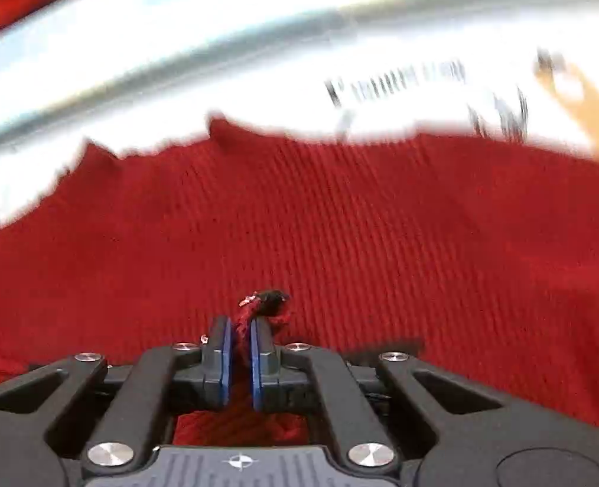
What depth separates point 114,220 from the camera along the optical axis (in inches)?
11.11

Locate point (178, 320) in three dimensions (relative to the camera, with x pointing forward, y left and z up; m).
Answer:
(0.234, 0.065, -0.042)

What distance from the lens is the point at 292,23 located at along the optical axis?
1.281 ft

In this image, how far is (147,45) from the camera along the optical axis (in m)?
0.403

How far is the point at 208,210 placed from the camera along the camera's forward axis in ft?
0.907

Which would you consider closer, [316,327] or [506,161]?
[316,327]

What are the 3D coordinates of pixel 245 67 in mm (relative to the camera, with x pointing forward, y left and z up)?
(372, 46, 157)

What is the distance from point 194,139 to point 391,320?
7.79 inches

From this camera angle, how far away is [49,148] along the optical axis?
14.10 inches

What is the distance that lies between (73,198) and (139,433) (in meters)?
0.278

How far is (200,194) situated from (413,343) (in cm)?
16.3

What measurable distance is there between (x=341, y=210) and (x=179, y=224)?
101 millimetres

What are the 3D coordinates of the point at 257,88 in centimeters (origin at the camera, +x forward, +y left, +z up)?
(35.6, 3.4, 13.0)

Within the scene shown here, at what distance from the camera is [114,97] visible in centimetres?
37.9

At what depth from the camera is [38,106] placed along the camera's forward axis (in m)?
0.381

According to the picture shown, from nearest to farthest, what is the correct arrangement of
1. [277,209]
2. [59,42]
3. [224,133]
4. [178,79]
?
[277,209]
[224,133]
[178,79]
[59,42]

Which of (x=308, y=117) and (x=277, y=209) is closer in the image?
(x=277, y=209)

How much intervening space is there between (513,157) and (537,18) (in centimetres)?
22.1

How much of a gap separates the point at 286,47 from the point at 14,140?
288 millimetres

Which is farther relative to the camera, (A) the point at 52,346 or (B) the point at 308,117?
(B) the point at 308,117

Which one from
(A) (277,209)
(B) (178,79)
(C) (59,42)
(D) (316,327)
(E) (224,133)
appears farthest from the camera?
(C) (59,42)

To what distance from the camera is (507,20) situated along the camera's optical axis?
368mm

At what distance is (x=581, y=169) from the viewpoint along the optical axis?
0.264 m
